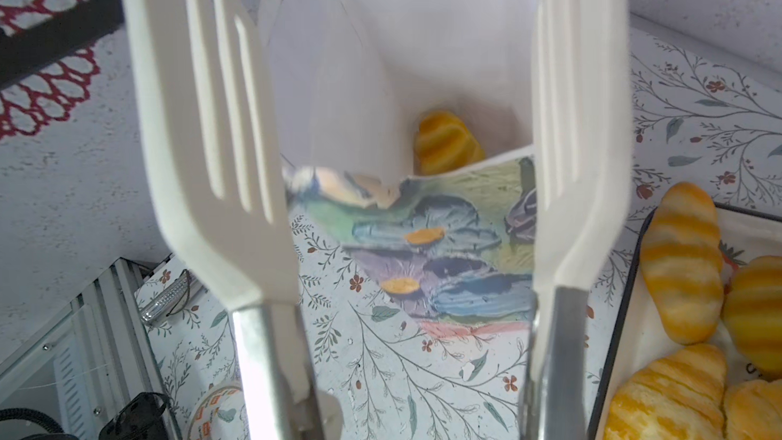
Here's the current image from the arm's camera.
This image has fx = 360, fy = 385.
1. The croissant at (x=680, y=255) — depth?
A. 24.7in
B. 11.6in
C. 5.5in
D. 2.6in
B
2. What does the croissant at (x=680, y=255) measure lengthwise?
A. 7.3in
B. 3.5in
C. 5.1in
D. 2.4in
C
